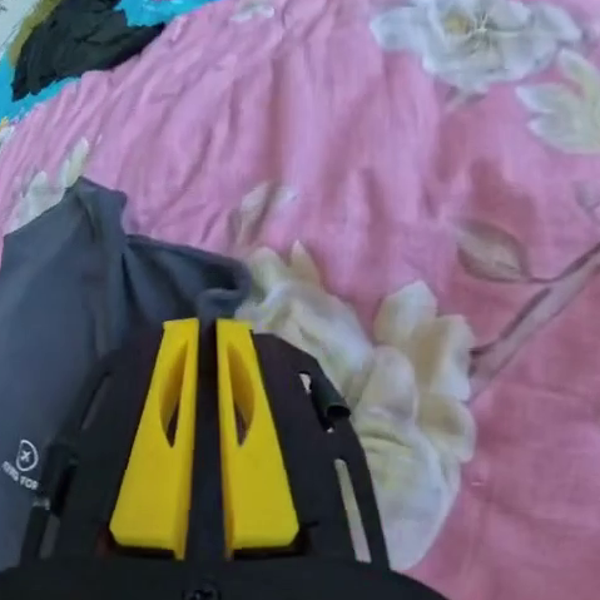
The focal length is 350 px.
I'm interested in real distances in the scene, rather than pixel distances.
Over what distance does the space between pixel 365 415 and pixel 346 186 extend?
112 millimetres

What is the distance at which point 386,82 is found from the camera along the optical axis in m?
0.187

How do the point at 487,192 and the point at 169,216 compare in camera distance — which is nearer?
the point at 487,192

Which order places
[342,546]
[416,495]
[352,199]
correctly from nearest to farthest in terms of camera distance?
[342,546] < [416,495] < [352,199]

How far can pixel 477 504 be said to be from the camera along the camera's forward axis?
0.406ft

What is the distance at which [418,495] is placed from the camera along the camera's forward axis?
0.437 ft

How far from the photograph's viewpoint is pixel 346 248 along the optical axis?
0.570 feet

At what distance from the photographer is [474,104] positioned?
6.50 inches

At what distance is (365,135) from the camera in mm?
183

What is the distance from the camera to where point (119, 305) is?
0.210m

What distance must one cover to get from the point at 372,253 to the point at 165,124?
0.201 meters

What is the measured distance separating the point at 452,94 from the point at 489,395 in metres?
0.152

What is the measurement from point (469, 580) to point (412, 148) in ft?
0.649

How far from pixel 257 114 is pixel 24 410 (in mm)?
302

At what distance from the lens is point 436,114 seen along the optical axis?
6.76 inches

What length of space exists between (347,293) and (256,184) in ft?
0.282

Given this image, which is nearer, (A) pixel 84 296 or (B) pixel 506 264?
(B) pixel 506 264

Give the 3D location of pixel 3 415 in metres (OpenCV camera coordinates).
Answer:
(-0.271, 0.108, 0.235)

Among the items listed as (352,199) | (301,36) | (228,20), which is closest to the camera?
(352,199)

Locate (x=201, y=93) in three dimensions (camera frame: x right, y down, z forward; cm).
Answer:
(-7.0, -16.6, 24.7)

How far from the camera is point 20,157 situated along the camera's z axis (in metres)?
0.386

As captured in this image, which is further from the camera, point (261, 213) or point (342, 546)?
point (261, 213)

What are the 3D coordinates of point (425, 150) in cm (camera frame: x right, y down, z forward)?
(6.6, -7.4, 16.9)
